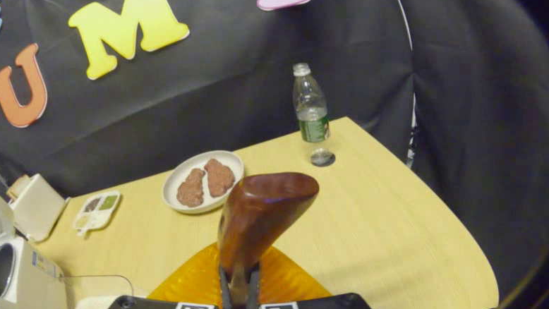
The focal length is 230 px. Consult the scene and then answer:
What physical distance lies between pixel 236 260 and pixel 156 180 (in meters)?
0.570

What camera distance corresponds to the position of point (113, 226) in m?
0.430

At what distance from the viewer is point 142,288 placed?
279mm

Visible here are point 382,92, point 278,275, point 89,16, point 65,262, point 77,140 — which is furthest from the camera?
point 382,92

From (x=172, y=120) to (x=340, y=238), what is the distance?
58.1 cm

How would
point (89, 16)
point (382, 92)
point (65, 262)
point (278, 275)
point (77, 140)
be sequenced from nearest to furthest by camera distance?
point (278, 275) < point (65, 262) < point (89, 16) < point (77, 140) < point (382, 92)

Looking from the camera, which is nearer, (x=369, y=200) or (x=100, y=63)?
(x=369, y=200)

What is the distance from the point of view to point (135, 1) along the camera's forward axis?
439 mm

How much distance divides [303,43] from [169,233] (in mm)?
685

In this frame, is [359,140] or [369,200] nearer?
[369,200]

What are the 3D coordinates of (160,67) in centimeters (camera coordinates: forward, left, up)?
(55.8, 32.2, 29.2)

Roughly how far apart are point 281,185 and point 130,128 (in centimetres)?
69.5

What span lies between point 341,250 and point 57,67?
37.23 inches

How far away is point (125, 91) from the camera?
1.823ft

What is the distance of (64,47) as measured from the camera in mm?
413

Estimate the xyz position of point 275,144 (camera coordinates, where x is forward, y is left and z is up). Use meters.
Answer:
(0.596, -0.004, 0.030)

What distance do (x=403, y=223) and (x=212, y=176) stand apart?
41.2 cm

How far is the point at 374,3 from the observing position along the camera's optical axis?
1.912ft

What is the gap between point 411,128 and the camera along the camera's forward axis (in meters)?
0.853

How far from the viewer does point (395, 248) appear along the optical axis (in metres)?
0.274

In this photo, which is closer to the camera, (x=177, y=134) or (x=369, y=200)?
(x=369, y=200)

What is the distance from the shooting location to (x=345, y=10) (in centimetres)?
59.3

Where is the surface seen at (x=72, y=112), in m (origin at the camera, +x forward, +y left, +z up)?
(0.516, 0.654, 0.161)
